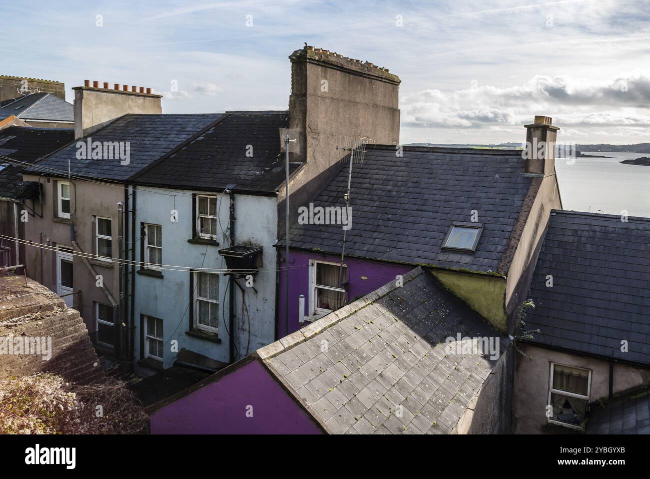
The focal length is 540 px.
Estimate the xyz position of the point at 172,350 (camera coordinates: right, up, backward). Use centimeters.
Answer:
(-470, -343, -1670)

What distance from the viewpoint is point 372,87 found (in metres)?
17.6

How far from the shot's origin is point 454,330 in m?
10.8

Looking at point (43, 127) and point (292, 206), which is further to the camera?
point (43, 127)

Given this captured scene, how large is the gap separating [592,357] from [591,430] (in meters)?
1.75

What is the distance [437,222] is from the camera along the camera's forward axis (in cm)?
1320

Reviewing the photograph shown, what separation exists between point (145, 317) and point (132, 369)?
1.79 meters

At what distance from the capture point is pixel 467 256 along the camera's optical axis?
1202 centimetres

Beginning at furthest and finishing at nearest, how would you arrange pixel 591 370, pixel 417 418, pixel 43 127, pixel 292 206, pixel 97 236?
pixel 43 127, pixel 97 236, pixel 292 206, pixel 591 370, pixel 417 418

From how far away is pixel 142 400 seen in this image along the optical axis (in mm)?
14117

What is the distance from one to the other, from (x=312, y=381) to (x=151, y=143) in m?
14.4

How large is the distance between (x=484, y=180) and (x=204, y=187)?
303 inches

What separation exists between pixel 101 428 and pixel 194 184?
358 inches

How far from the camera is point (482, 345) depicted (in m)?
10.8

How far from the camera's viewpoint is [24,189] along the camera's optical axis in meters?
19.3

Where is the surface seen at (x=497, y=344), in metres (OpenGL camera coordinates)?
(3.52, -2.14, -11.04)

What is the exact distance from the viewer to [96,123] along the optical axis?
21562 mm

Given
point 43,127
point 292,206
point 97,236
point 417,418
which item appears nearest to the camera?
point 417,418

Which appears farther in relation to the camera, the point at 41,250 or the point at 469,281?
the point at 41,250

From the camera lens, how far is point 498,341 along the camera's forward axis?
36.7ft

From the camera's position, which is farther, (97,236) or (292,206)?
(97,236)

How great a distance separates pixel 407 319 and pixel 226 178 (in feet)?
25.3

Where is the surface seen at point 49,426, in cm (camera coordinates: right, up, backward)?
(-367, -249, -721)
